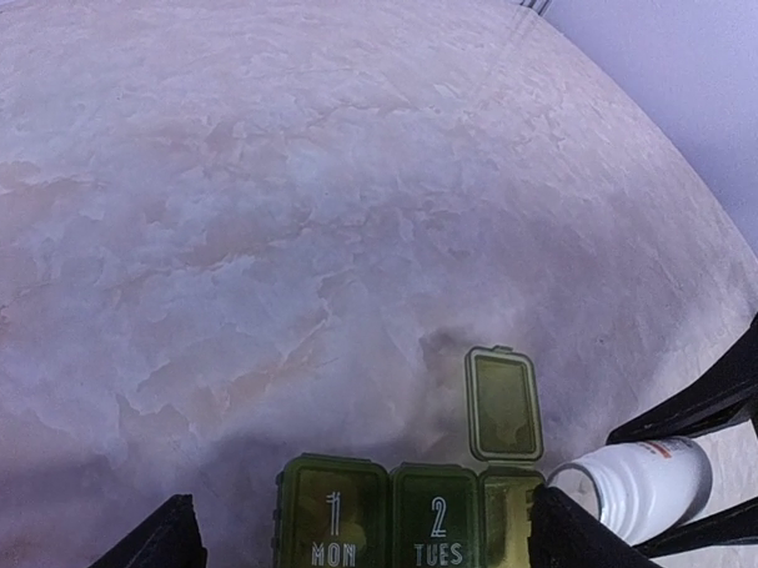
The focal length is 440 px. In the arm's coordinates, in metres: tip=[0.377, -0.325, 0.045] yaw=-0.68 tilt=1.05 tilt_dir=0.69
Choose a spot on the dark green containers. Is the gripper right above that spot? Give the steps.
Dark green containers: pixel (390, 532)
Spot straight below the gripper: (348, 521)
Offset right in the image ≈ 0.011 m
Offset up in the image ≈ -0.003 m
Image right, in the arm's axes = (cos(yaw), sin(yaw)) = (cos(-0.68), sin(-0.68)) = (0.778, -0.629)
Image up, in the arm's axes = (-sin(yaw), cos(yaw)) = (0.629, 0.778)
Move = offset right · image right + offset up · image up = 0.011 · (0.778, -0.629) + (-0.003) · (0.629, 0.778) = (0.007, -0.009) m
Goal = tip + move = (0.377, -0.325) + (0.007, -0.009) = (0.384, -0.334) m
Length of the move = √(0.007² + (-0.009)²) = 0.011 m
Lined up (within 0.02 m)? 0.011 < 0.02, so yes
